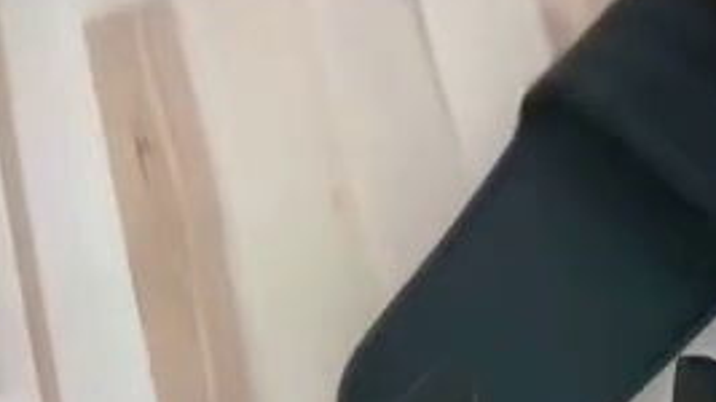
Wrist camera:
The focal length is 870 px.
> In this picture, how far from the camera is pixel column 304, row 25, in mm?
352mm.
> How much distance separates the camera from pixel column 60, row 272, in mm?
351mm.
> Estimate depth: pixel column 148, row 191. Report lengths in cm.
35.1cm.
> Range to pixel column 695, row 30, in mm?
261mm.
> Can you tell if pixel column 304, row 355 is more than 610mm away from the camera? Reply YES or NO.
NO.
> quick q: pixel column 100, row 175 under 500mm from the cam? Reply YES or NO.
YES.
